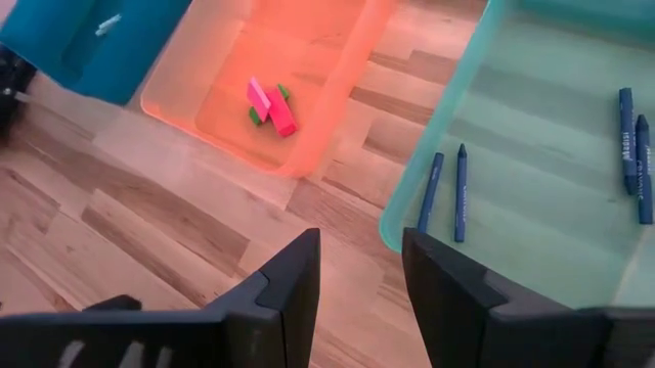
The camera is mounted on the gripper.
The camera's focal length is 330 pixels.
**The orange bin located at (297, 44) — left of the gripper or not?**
Yes

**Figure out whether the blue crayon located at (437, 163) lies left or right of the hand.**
Right

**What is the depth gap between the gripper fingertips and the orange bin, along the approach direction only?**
About 31.2 cm

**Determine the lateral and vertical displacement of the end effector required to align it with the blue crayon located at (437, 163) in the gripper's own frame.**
Right: 8.4 cm and down: 3.2 cm

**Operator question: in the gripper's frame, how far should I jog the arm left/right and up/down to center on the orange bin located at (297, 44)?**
Left: 5.3 cm and up: 7.3 cm

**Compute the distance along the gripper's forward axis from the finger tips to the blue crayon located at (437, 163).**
About 19.5 cm

